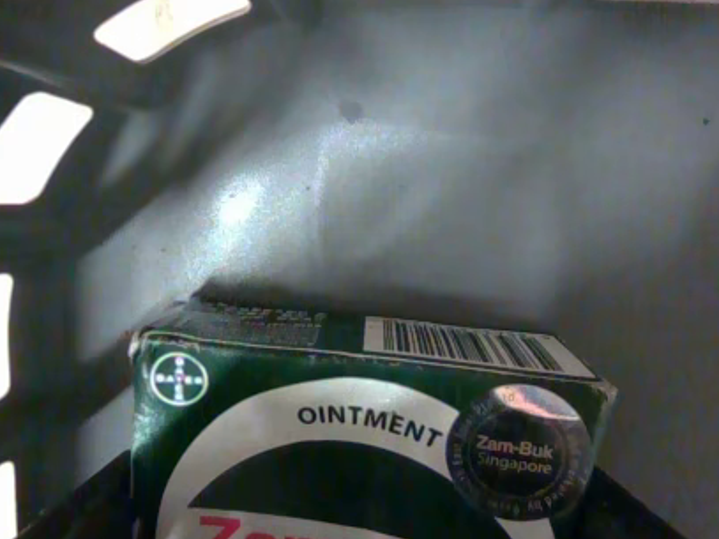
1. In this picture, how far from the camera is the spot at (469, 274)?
99 mm
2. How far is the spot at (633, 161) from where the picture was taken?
95 mm
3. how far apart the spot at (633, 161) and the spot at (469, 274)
32 mm
